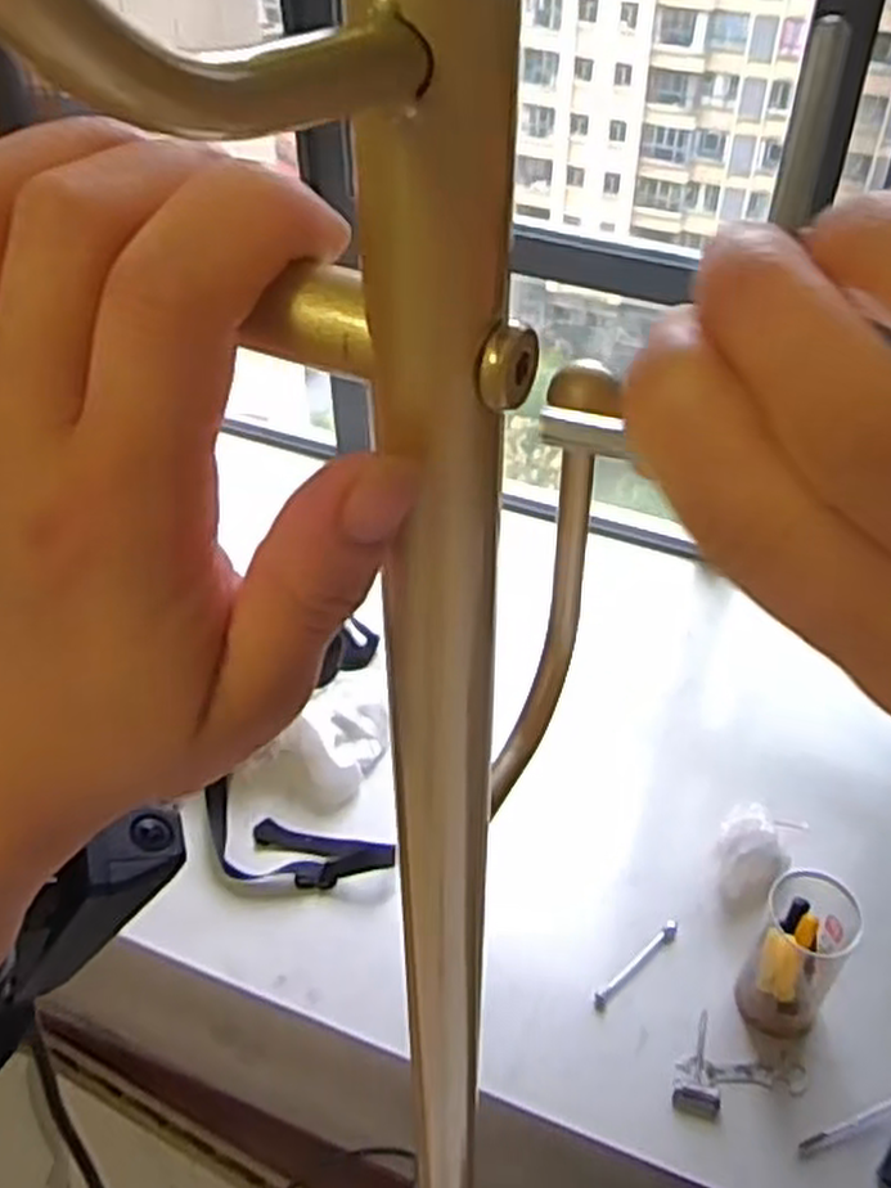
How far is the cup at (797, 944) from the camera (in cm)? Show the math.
Opposite edges: (835, 877), (758, 1031)
Actual size ≈ 17.0 cm
Size in the image = √((835 − 758)² + (1031 − 877)²) = 172 px
Focal length ≈ 960 px
Distance = focal length × actual size ÷ size in the image = 960 × 17.0 ÷ 172 = 94.9 cm
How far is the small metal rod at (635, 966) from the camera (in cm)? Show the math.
Opposite edges: (678, 922), (593, 1008)
Actual size ≈ 12.8 cm
Size in the image = √((678 − 593)² + (1008 − 922)²) = 121 px
Distance = focal length × actual size ÷ size in the image = 960 × 12.8 ÷ 121 = 101.6 cm
